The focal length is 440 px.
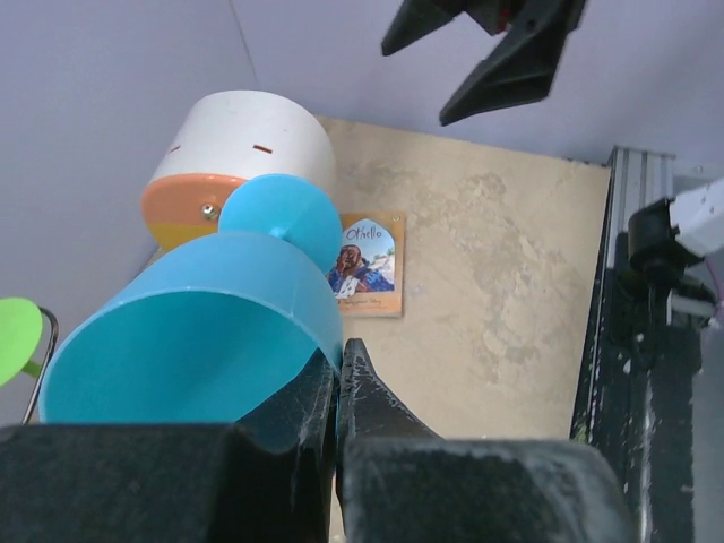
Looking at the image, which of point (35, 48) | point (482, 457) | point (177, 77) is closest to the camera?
point (482, 457)

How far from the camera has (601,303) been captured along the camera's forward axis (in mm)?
630

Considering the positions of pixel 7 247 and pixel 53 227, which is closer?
pixel 7 247

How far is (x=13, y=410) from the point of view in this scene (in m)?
0.608

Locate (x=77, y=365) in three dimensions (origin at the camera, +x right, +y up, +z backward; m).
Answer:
(-0.082, -0.026, -0.123)

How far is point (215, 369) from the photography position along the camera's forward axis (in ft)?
0.593

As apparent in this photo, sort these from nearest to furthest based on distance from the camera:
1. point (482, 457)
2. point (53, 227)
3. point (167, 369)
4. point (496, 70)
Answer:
point (482, 457) < point (167, 369) < point (496, 70) < point (53, 227)

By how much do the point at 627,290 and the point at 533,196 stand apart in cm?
22.7

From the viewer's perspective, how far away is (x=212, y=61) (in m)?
0.824

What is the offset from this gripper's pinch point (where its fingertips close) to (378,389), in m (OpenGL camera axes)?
(0.011, -0.001, 0.049)

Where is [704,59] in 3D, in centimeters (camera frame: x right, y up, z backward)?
(48.4, 31.0, -62.6)

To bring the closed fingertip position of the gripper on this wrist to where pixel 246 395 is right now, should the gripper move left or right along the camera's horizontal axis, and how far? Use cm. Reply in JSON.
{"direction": "left", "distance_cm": 4.1}

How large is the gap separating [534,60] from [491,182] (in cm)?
50.6

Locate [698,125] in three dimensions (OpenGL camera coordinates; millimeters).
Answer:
(535, 243, -703)

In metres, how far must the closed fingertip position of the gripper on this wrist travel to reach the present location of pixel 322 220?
0.134

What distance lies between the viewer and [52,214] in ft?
1.982

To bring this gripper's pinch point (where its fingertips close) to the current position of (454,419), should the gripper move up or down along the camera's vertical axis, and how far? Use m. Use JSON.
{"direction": "down", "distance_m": 0.160}

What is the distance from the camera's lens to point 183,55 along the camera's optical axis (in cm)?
76.0

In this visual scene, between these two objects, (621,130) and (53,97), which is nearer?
(53,97)

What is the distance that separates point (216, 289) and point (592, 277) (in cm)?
66.7

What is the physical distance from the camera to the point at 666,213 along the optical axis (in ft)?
1.726

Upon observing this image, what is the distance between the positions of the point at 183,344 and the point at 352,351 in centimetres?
8.1

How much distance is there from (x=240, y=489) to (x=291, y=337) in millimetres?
152

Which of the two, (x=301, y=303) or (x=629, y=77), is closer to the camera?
(x=301, y=303)

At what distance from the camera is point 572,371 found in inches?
23.04

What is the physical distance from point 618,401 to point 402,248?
36.8cm

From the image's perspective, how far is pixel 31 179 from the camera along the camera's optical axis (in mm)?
569
